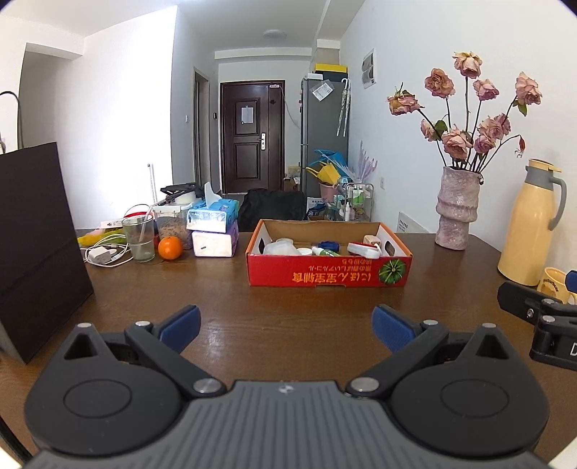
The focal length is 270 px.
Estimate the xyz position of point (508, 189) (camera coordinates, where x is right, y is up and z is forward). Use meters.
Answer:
(0.767, 0.179, 0.691)

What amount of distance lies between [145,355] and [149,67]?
3.154 meters

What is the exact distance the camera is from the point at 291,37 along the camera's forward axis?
320.6 cm

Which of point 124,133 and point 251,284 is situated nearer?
point 251,284

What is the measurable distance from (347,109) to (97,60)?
10.210 feet

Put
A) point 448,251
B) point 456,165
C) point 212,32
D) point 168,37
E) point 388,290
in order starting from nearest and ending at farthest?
point 388,290 < point 456,165 < point 448,251 < point 168,37 < point 212,32

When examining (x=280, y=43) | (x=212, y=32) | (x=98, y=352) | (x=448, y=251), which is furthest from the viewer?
(x=280, y=43)

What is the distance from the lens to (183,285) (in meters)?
0.514

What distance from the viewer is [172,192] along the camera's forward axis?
656 millimetres

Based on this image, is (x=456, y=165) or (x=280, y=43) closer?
(x=456, y=165)

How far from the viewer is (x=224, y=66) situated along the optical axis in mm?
3976

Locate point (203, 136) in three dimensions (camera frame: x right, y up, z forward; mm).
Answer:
(-1286, 1610, 3803)

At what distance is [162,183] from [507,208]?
2910 mm

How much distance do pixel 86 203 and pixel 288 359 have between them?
11.360 ft

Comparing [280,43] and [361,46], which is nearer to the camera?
[361,46]

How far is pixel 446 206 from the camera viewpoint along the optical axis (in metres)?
0.669

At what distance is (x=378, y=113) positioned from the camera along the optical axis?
1962 mm

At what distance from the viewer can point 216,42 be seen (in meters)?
3.289

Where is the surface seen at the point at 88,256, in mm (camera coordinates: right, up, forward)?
(-536, -43, 581)

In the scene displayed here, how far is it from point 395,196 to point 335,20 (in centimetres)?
234.4

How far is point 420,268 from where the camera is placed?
588mm

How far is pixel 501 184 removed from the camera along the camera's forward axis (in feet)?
2.372

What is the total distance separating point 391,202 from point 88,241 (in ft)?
5.930
